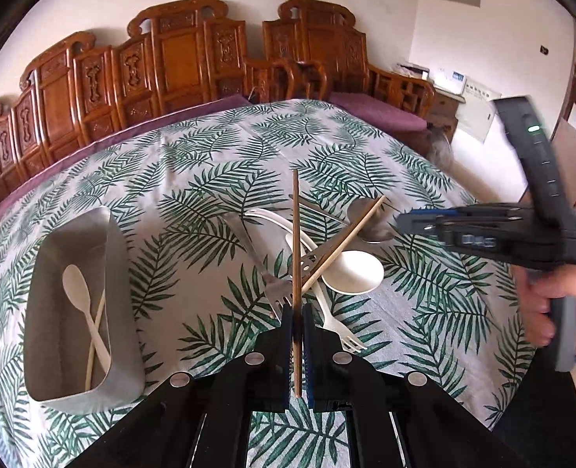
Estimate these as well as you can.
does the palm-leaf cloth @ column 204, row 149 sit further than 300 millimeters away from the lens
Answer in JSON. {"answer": true}
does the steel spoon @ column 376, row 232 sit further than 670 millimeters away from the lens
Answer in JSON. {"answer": false}
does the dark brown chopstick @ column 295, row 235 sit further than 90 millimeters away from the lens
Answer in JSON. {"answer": true}
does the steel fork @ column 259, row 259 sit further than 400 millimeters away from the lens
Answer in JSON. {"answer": false}
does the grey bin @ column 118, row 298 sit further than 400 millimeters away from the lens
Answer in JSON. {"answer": false}
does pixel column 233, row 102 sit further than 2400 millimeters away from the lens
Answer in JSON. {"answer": false}
